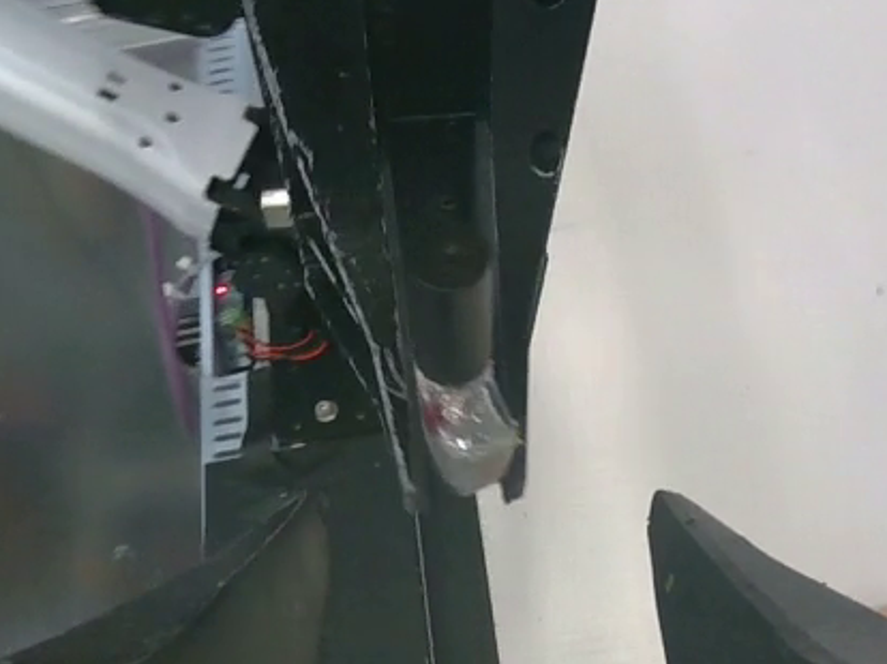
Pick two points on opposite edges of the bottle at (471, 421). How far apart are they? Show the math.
Real size ≈ 1.8 cm
Edges: (425, 437), (506, 410)
Size in pixels = √((506 − 425)² + (437 − 410)²) = 85 px
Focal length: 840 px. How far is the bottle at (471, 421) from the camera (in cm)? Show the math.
Depth = focal length × real size / size in pixels = 840 × 1.8 / 85 = 17.8 cm
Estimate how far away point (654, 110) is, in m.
0.590
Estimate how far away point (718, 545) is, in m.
0.116
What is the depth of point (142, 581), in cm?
49.1
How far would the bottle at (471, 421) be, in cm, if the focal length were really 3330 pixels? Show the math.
Depth = focal length × real size / size in pixels = 3330 × 1.8 / 85 = 70.5 cm
